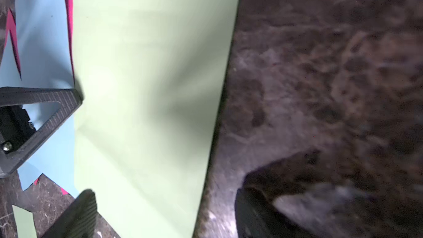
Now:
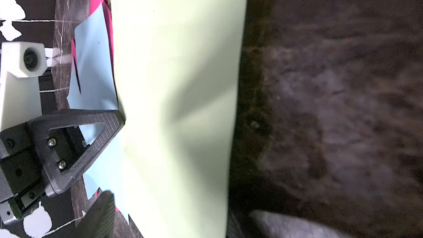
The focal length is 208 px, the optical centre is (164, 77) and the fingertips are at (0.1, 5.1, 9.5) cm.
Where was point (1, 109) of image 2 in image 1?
out of view
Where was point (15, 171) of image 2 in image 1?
out of view
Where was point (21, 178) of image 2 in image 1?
out of view
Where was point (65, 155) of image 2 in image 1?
[10, 137]
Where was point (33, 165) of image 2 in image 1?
out of view
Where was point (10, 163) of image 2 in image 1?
out of view
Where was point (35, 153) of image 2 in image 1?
out of view
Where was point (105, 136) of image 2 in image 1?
[60, 115]
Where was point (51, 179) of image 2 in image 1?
out of view
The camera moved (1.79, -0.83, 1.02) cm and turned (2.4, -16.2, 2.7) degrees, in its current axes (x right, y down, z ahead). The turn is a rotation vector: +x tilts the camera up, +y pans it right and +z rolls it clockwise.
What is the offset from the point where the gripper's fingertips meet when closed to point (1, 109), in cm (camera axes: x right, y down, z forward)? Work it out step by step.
In image 1: out of view, so can't triangulate
Estimated depth ≈ 18.2 cm
Right of the camera ≈ -14.3 cm
Down from the camera ≈ 2.6 cm
From the fingertips = (right, down, depth) - fingertips = (-14.3, 2.6, 18.2) - (0.1, 5.1, 9.5) = (-14.4, -2.5, 8.7) cm
Would the fingertips close on that exact spot? no
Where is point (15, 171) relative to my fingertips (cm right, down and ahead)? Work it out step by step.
In image 1: out of view, so can't triangulate
Estimated depth ≈ 15.9 cm
Right of the camera ≈ -11.4 cm
Down from the camera ≈ 6.7 cm
From the fingertips = (right, down, depth) - fingertips = (-11.4, 6.7, 15.9) - (0.1, 5.1, 9.5) = (-11.5, 1.6, 6.4) cm
Would the fingertips close on that exact spot? no
